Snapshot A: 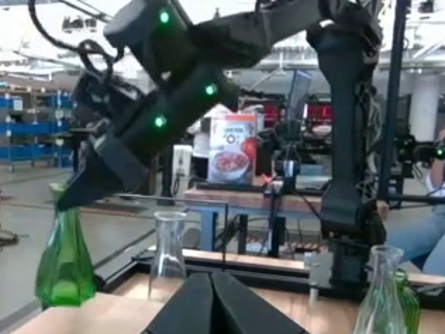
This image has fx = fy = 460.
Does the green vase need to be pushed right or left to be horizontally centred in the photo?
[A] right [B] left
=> [A] right
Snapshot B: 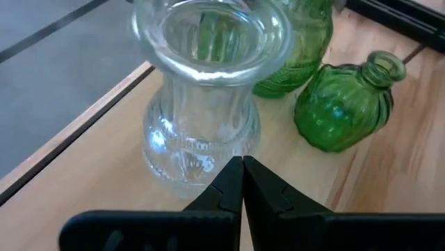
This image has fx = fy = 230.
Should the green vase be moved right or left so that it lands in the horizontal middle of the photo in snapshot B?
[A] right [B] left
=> [B] left
